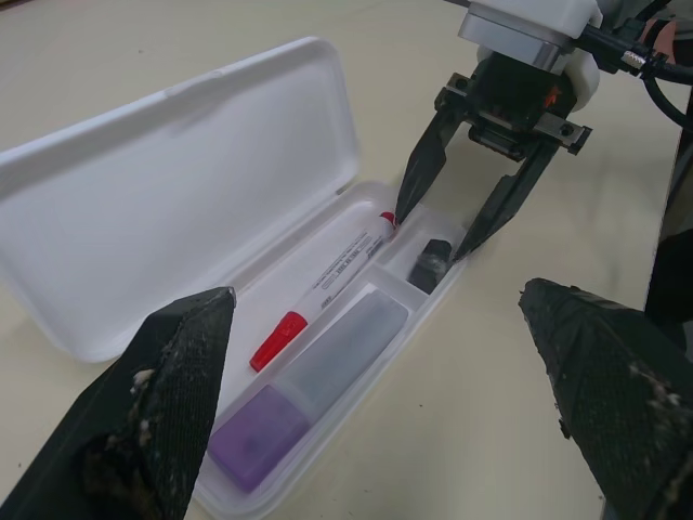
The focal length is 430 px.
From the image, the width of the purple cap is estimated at 0.038 m.
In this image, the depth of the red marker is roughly 0.255 m.
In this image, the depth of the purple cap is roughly 0.183 m.
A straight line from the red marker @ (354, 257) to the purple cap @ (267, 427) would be 0.109 m long.
